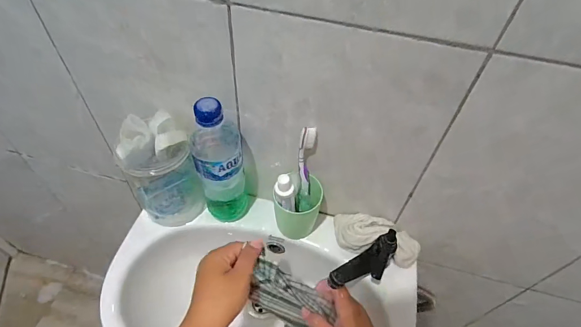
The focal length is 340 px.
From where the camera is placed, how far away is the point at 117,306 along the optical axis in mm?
471

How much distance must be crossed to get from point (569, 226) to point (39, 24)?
0.72 m

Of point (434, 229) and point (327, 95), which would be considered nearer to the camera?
point (327, 95)

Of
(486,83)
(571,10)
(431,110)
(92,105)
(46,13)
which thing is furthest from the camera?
(92,105)

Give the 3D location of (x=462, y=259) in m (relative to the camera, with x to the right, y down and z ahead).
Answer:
(0.268, 0.149, 0.531)

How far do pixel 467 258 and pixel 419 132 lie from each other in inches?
10.27

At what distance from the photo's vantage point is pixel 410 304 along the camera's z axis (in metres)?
0.48

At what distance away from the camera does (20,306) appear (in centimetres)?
125.5

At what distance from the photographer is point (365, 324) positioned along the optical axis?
16.98 inches

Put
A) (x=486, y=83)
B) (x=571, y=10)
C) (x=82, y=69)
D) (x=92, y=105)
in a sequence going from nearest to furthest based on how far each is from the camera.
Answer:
1. (x=571, y=10)
2. (x=486, y=83)
3. (x=82, y=69)
4. (x=92, y=105)

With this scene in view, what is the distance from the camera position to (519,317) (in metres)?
0.69

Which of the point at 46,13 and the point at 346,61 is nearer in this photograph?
the point at 346,61

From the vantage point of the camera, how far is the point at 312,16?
0.32 meters

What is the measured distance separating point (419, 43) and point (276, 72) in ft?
0.49

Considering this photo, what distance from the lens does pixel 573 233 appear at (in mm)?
443

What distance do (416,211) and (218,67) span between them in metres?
0.34

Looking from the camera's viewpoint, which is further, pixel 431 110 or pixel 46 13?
pixel 46 13

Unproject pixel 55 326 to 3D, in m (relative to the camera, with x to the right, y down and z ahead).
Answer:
(-0.808, 0.559, 1.174)

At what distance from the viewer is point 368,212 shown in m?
0.53

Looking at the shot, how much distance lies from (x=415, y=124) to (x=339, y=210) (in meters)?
0.21

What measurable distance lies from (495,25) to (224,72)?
0.906ft

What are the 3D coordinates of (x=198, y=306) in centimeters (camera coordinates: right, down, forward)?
(-9.3, 14.3, 34.2)

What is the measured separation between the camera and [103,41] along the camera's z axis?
0.41 metres
